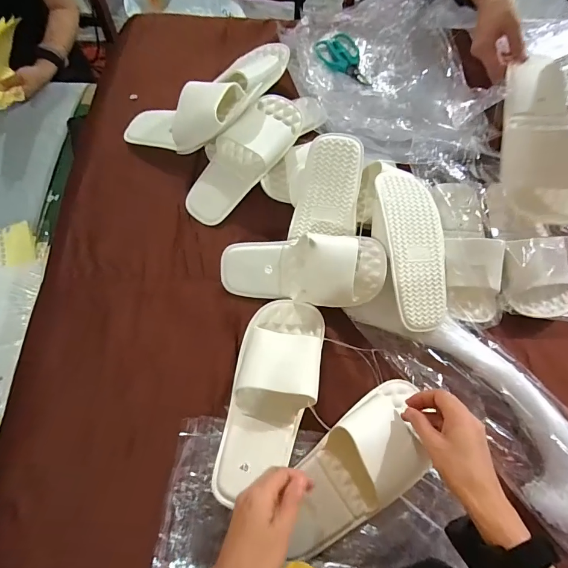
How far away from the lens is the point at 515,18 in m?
0.546

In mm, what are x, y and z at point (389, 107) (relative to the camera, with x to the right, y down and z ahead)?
(195, -326, 672)

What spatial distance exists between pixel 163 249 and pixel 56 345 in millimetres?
209

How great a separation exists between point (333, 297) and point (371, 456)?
0.677 ft

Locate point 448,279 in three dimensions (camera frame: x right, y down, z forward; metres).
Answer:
(0.241, -0.007, 0.528)

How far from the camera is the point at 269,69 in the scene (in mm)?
616

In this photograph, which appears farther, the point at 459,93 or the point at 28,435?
the point at 459,93

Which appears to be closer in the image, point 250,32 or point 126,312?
point 126,312

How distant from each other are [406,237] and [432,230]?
0.046 metres

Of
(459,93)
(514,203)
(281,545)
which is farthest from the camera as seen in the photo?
(459,93)

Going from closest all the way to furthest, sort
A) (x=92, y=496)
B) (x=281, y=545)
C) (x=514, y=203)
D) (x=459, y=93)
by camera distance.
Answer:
(x=281, y=545)
(x=92, y=496)
(x=514, y=203)
(x=459, y=93)

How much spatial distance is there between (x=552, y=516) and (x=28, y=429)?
0.674m

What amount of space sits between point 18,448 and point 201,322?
0.936ft

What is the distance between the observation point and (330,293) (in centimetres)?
50.8

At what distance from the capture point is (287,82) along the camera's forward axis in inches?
26.29

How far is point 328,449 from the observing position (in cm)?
44.8

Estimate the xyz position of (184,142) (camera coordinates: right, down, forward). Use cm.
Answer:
(-16.5, -23.3, 59.8)

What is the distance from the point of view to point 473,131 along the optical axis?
2.094 ft

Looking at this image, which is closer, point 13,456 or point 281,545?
point 281,545

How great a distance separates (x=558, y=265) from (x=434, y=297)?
0.613 ft

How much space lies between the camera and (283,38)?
0.708m

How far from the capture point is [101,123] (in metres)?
0.675

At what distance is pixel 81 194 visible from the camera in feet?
2.043
